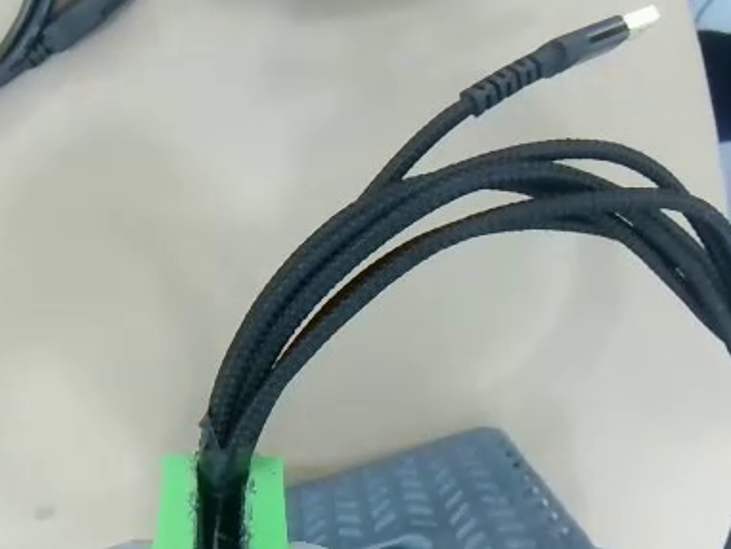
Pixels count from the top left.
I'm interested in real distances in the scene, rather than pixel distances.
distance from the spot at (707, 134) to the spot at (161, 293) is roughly 11.5in
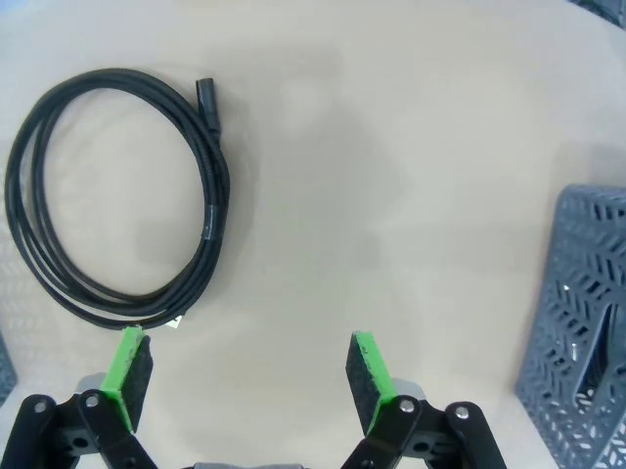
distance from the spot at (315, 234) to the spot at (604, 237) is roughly 7.4in
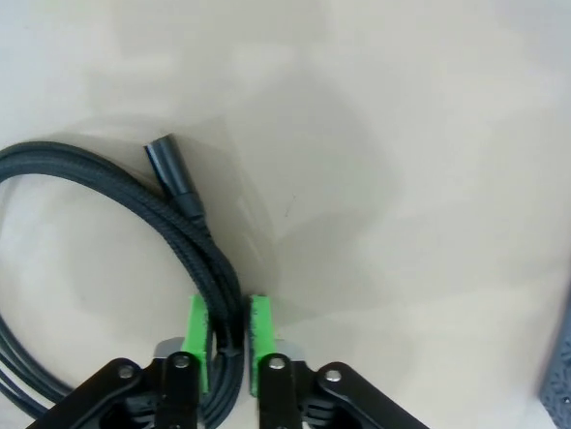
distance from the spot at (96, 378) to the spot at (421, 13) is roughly 6.7in
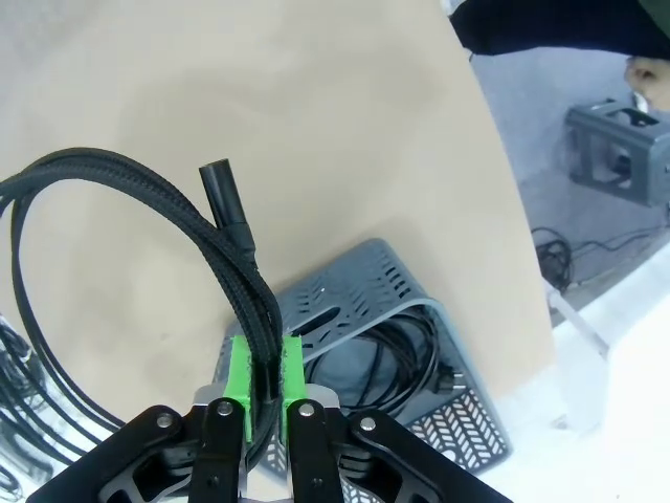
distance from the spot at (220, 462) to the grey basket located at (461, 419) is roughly 18.3in
